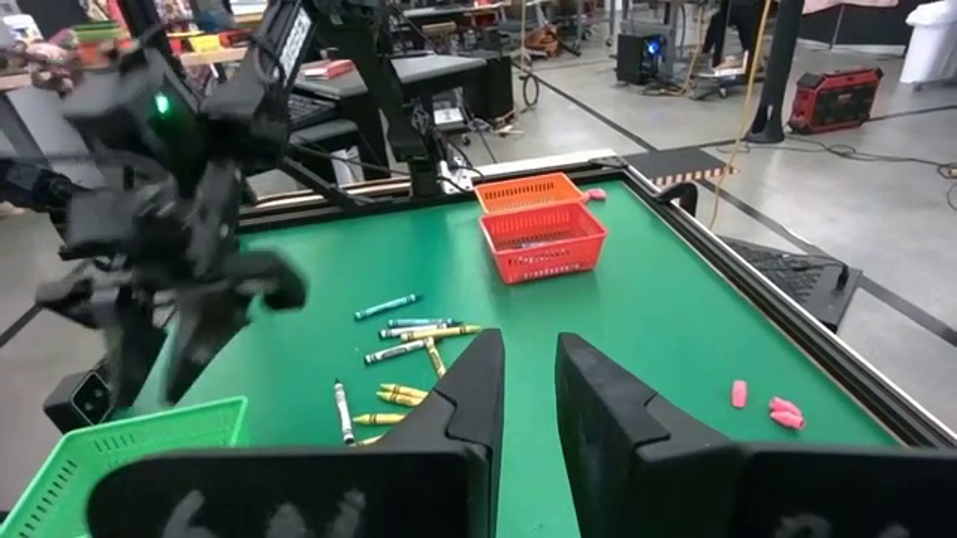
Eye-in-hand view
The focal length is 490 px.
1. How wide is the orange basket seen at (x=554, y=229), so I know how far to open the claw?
about 0.166 m
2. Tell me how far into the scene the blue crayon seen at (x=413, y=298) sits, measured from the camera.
about 0.627 m
